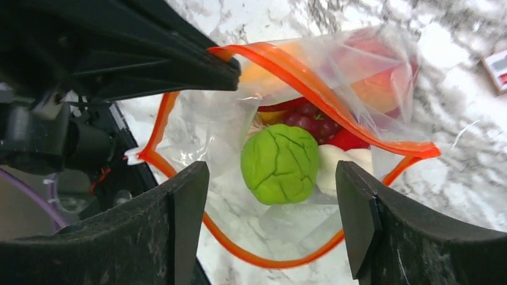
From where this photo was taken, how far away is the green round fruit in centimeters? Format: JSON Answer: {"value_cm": 24.5}
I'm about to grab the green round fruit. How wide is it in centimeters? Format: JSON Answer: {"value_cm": 6.3}
